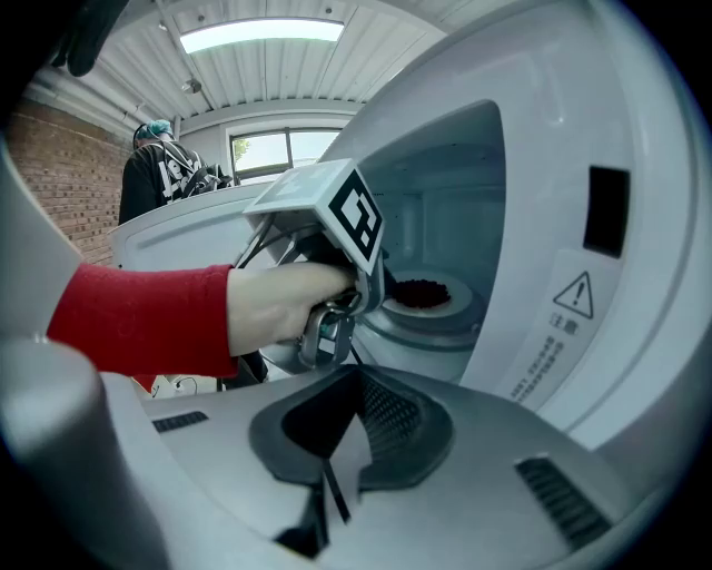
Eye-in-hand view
Looking through the camera, pixel column 315, row 298 is about 0.110 m away.
Of pixel column 241, row 196 and pixel column 305, row 269, the one in front from the camera's view is pixel column 305, row 269.
The distance between the camera and pixel column 304, row 343 comes out to 0.115 m.
Checking pixel column 225, row 237 against pixel column 264, row 318, the one with less depth is pixel column 264, row 318.
The distance separating pixel column 315, row 298 and pixel column 241, row 196 is roughly 0.193 m.
The distance of pixel column 359, row 188 from pixel column 305, row 269 is about 0.063 m.
From where the picture was taken, pixel column 359, row 188 is about 0.099 m away.
